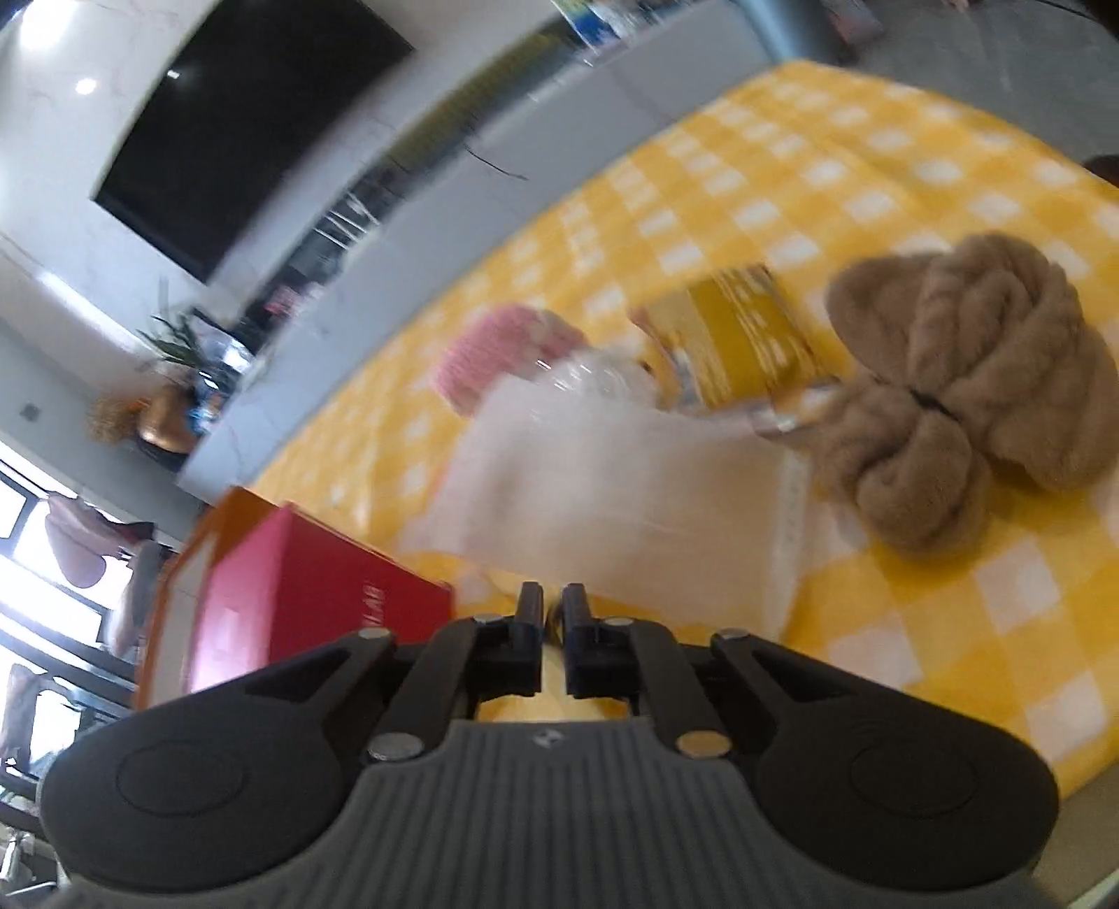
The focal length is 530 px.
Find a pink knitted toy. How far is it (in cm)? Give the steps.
Position in the image: (515, 335)
Edges: (436, 390), (558, 316)
Size in pixels = √((558 − 436)² + (390 − 316)²) = 143 px
Physical size ≈ 7.9 cm
Depth = focal length × physical size / size in pixels = 530 × 7.9 / 143 = 29.3 cm
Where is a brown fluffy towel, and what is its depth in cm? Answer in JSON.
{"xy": [977, 345], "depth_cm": 12.1}
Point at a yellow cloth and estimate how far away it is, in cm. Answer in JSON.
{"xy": [813, 168], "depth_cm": 28.1}
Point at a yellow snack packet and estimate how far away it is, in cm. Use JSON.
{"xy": [728, 342], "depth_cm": 22.2}
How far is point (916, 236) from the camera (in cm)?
21.0
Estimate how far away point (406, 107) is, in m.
1.386
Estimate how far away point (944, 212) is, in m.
0.202
